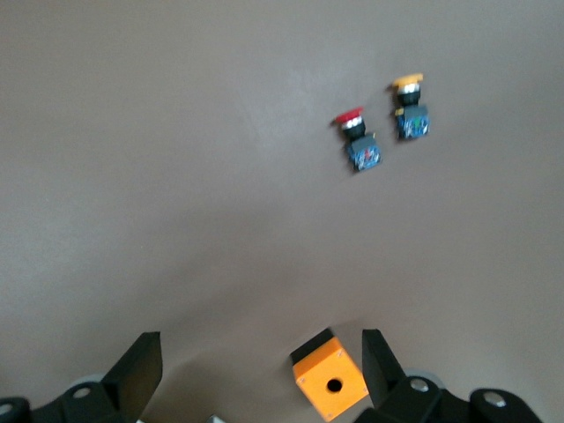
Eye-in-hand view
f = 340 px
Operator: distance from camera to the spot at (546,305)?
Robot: about 21.0 inches
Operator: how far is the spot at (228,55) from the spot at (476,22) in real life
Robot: about 13.4 inches
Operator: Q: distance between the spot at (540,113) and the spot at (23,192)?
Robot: about 28.1 inches
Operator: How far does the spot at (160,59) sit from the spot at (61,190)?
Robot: about 8.2 inches
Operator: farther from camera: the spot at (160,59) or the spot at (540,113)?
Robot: the spot at (540,113)
